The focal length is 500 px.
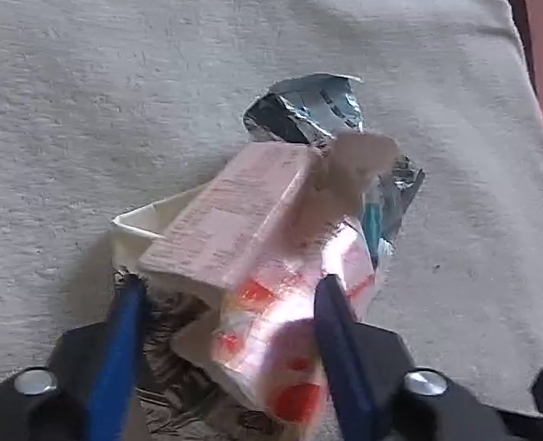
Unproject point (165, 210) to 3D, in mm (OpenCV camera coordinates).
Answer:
(-35, -3, 159)

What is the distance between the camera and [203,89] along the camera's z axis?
0.188m

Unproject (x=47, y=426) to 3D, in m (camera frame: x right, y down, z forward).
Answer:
(-0.036, 0.035, 0.071)

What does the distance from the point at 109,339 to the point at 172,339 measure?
2.6cm

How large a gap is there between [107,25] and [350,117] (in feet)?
0.332

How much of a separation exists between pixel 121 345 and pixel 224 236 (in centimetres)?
3.5

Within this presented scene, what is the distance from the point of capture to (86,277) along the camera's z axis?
157 mm

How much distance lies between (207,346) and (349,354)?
0.106ft

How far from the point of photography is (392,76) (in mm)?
231

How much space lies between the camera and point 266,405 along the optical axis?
4.22 inches

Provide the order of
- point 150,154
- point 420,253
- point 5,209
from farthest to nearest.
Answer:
point 420,253 > point 150,154 > point 5,209

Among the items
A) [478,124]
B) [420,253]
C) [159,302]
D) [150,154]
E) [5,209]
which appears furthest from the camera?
[478,124]

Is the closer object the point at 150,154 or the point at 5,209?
the point at 5,209

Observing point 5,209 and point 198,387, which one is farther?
point 5,209

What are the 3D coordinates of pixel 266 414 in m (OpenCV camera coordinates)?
(-0.001, 0.046, 0.110)

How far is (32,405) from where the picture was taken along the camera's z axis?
0.229 ft

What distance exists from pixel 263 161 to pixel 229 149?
0.194ft

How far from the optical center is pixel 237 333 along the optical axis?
0.107m

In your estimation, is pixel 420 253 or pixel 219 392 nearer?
pixel 219 392

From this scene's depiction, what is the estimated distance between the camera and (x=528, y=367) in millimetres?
237

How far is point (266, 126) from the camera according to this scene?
0.551ft

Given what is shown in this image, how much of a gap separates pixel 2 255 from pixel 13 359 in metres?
0.035

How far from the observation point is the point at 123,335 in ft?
0.310
